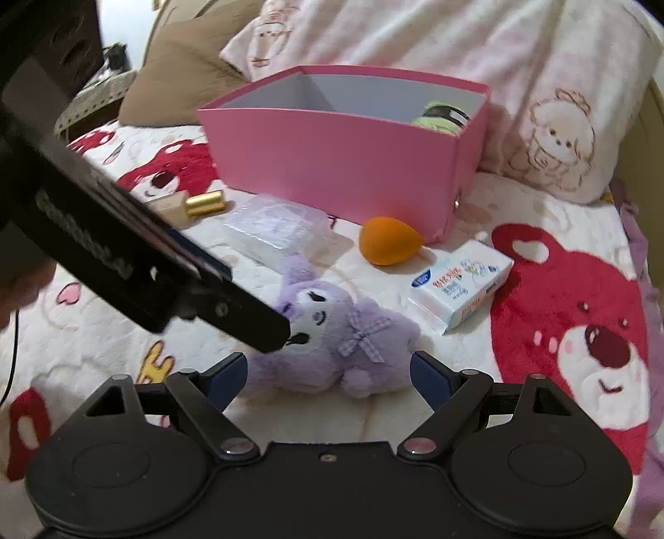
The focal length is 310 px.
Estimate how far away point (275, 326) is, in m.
0.127
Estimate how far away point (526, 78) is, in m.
0.254
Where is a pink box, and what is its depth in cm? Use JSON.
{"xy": [328, 139], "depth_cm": 23.4}
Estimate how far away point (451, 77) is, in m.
0.292
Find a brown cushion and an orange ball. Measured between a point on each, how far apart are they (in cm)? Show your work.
Brown cushion: pixel (183, 74), depth: about 51.9 cm
Orange ball: pixel (388, 242), depth: about 23.6 cm
Difference across the image: about 58.1 cm
Depth difference = 51.9 - 23.6 = 28.3 cm
Straight-line distance = sqrt(difference across the image^2 + depth difference^2) = sqrt(58.1^2 + 28.3^2) = 64.6 cm
